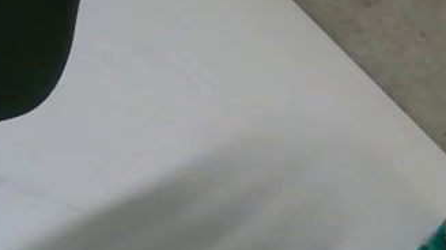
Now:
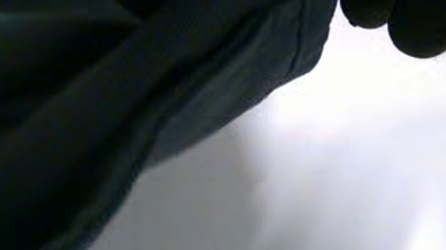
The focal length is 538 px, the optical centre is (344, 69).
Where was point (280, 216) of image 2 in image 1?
[140, 175]
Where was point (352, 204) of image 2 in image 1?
[218, 189]
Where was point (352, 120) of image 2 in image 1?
[258, 122]
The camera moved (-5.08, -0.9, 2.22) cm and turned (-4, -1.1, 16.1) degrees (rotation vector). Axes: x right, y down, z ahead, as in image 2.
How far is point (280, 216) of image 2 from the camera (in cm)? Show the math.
In image 1: (140, 175)
Lens distortion: small
Without the rotation = (140, 175) rotated by (4, 1.1, -16.1) degrees = (186, 186)
Parallax in x = 186 - 280 = -94 px
Pixels from centre = 186 - 344 = -158 px
Depth = (focal length * move right - pixels from centre * move ahead) / parallax = (538 * (-5.08) - (-158) * 2.22) / (-94) = (-2733.04 - (-350.76)) / (-94) = -2382.28 / (-94) = 25.3 cm
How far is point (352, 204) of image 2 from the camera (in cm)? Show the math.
In image 1: (218, 189)
Lens distortion: small
Without the rotation = (218, 189) rotated by (4, 1.1, -16.1) degrees = (263, 178)
Parallax in x = 263 - 352 = -89 px
Pixels from centre = 263 - 344 = -81 px
Depth = (focal length * move right - pixels from centre * move ahead) / parallax = (538 * (-5.08) - (-81) * 2.22) / (-89) = (-2733.04 - (-179.82)) / (-89) = -2553.22 / (-89) = 28.7 cm
